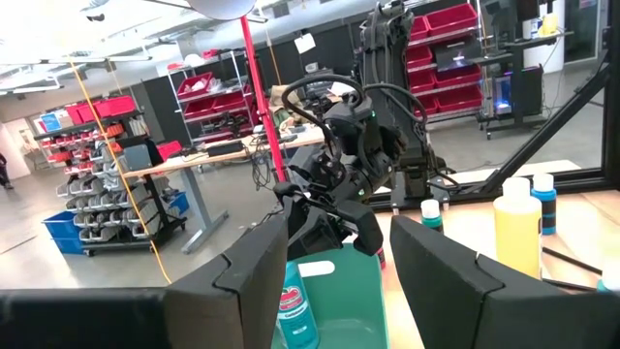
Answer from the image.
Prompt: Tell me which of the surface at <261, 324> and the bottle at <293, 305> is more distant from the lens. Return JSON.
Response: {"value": "bottle at <293, 305>"}

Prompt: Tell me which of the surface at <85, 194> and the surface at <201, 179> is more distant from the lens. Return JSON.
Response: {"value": "surface at <201, 179>"}

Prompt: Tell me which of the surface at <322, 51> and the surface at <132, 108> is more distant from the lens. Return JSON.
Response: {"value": "surface at <322, 51>"}

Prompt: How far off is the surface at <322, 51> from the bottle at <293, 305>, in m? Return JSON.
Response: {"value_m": 4.68}

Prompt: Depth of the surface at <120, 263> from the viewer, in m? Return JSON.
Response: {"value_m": 2.75}

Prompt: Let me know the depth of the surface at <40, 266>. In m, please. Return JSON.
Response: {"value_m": 3.06}

